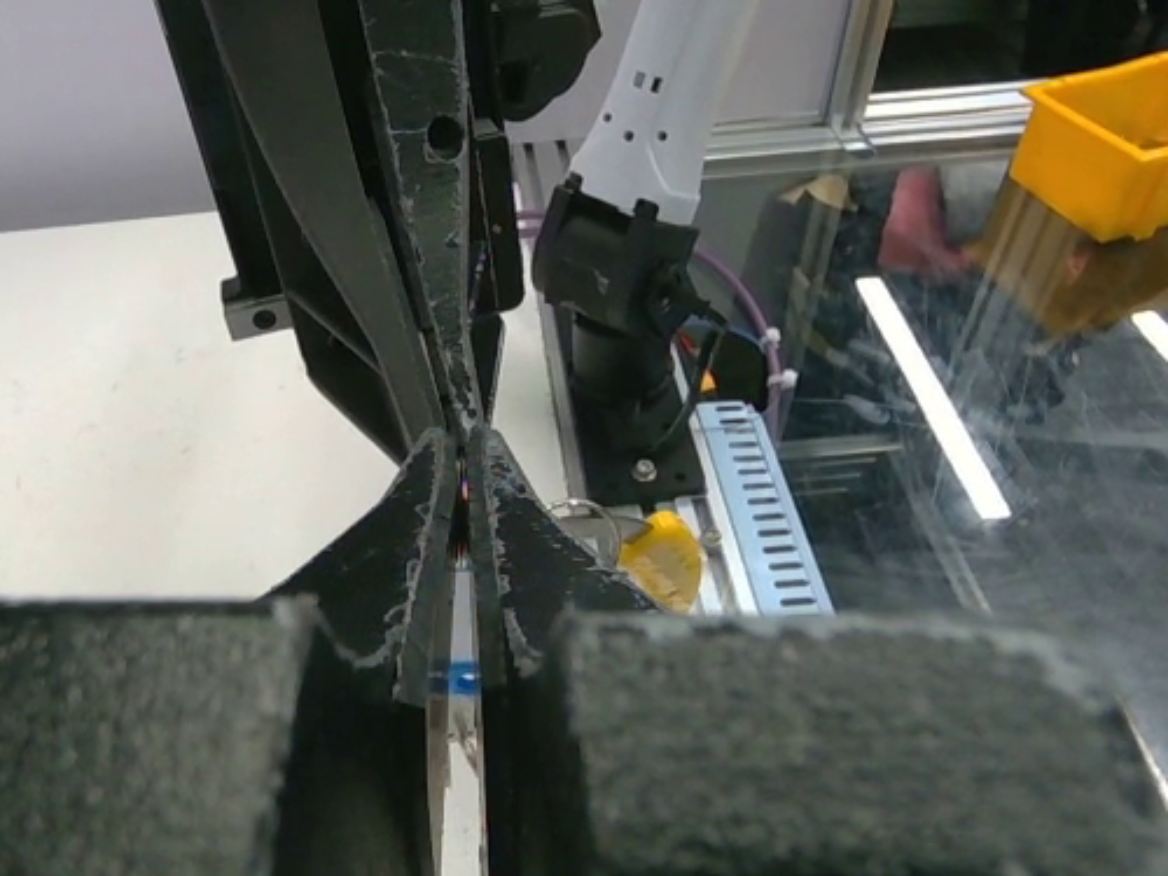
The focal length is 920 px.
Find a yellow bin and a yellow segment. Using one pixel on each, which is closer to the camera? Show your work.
Yellow bin: pixel (1117, 141), depth ≈ 64.3 cm
Yellow segment: pixel (662, 557), depth ≈ 48.7 cm
Depths: 48.7 < 64.3
Closer to the camera: yellow segment
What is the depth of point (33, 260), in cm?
75.6
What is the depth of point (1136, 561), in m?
0.481
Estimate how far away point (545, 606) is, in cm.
7.8
